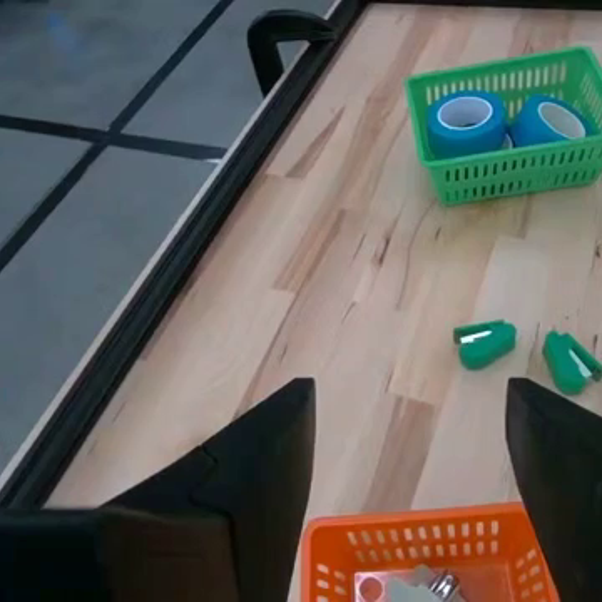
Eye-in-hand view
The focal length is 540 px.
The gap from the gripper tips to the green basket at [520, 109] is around 15 inches.
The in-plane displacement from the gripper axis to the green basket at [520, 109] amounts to 4 inches to the right and 2 inches up.
